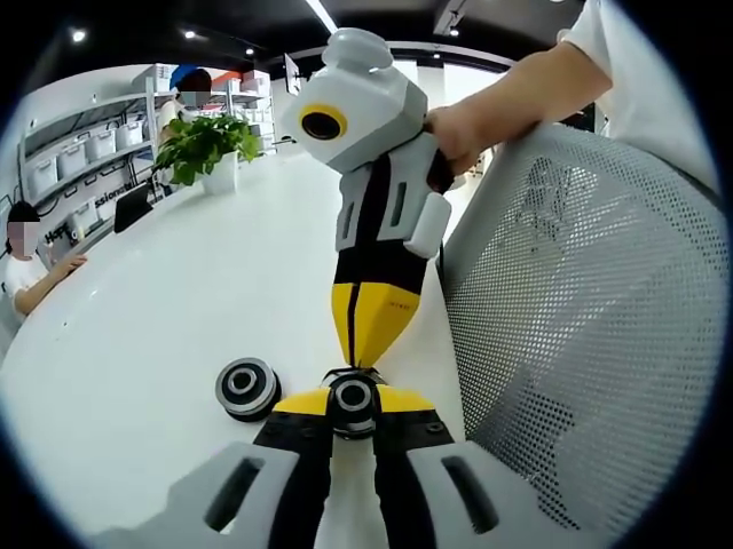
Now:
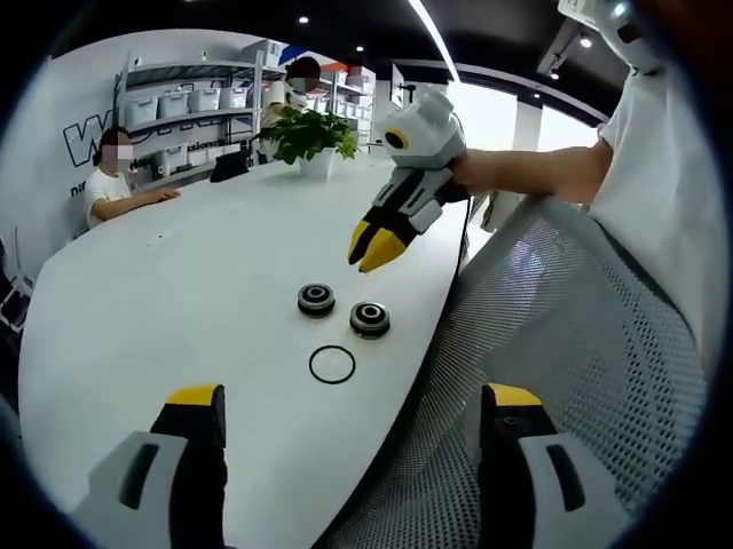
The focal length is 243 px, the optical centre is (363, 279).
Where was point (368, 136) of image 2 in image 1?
[272, 138]
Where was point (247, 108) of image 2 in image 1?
[145, 141]
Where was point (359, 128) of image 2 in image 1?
[261, 133]
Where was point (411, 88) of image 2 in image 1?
[308, 74]
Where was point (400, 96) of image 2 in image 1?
[297, 86]
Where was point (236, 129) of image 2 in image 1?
[139, 168]
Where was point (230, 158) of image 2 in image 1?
[130, 198]
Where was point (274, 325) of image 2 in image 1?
[205, 451]
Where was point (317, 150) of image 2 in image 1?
[216, 159]
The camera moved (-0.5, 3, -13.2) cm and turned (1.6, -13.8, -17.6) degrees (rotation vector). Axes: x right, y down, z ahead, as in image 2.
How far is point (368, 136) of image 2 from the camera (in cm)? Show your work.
Same point in image 1: (272, 138)
Lens distortion: too large to triangulate
Depth by eye ≈ 409.5 cm
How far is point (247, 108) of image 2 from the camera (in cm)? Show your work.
Same point in image 1: (145, 141)
Lens distortion: too large to triangulate
Depth by eye ≈ 187.1 cm
